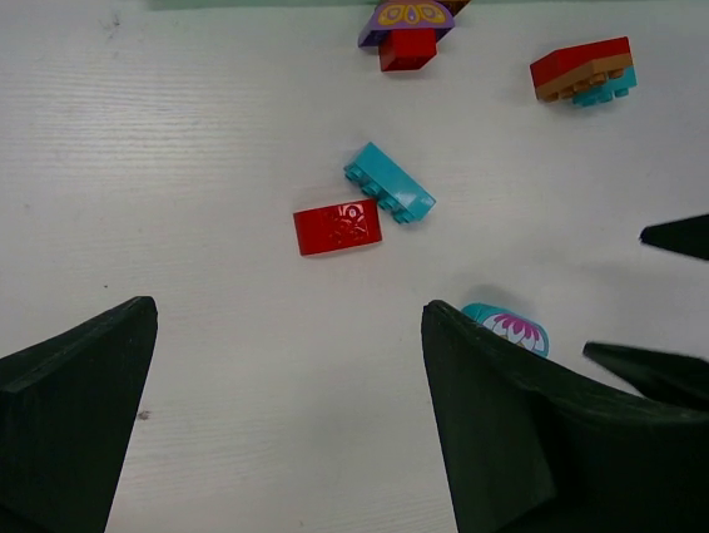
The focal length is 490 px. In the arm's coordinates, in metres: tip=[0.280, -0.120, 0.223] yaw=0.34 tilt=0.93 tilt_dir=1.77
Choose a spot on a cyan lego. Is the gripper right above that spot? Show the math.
Cyan lego: pixel (381, 179)
Where the gripper would land: (240, 285)
Offset right in the picture ~ 0.093 m
Offset up in the picture ~ 0.073 m
Picture right, in the arm's axes = (cos(yaw), sin(yaw)) = (cos(0.34), sin(0.34)) = (0.943, 0.333)
Picture up, in the arm's axes = (-sin(yaw), cos(yaw)) = (-0.333, 0.943)
Move = offset right * picture right + offset up * picture up = 0.093 * (0.943, 0.333) + 0.073 * (-0.333, 0.943) = (0.063, 0.100) m
Goal = tip + move = (0.280, -0.120) + (0.063, 0.100) = (0.343, -0.020) m
Distance to move = sqrt(0.063**2 + 0.100**2) = 0.118 m
Lined up (within 0.02 m)? 0.118 >= 0.02, so no
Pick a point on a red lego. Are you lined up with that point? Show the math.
Red lego: pixel (342, 226)
Where the gripper would land: (240, 285)
Offset right in the picture ~ 0.070 m
Offset up in the picture ~ 0.042 m
Picture right, in the arm's axes = (cos(yaw), sin(yaw)) = (cos(0.34), sin(0.34)) = (0.943, 0.333)
Picture up, in the arm's axes = (-sin(yaw), cos(yaw)) = (-0.333, 0.943)
Move = offset right * picture right + offset up * picture up = 0.070 * (0.943, 0.333) + 0.042 * (-0.333, 0.943) = (0.052, 0.063) m
Goal = tip + move = (0.280, -0.120) + (0.052, 0.063) = (0.332, -0.057) m
Distance to move = sqrt(0.052**2 + 0.063**2) = 0.082 m
Lined up (within 0.02 m)? 0.082 >= 0.02, so no
